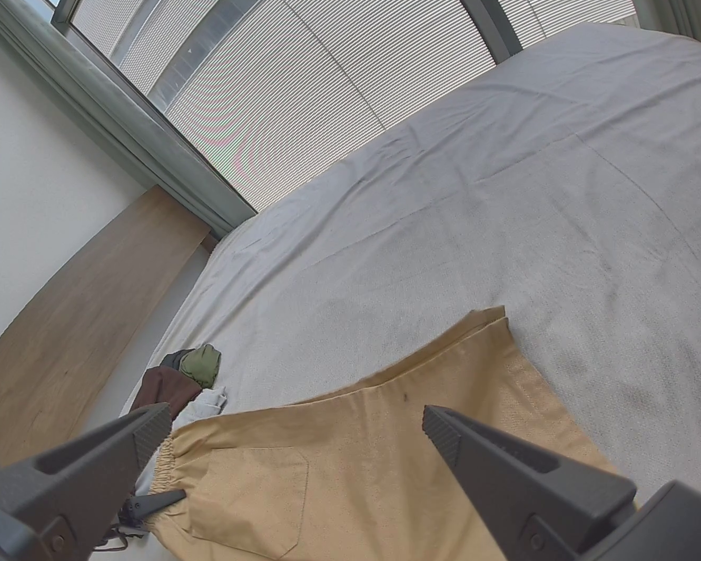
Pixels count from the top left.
How far from the camera would you say the spot at pixel (308, 345) is? In cm, please.

42.6

What depth does the camera see the spot at pixel (266, 208) at? In cm, please.

125.5

Estimate how far from the lens the spot at pixel (279, 240) is. In cm, please.

81.5

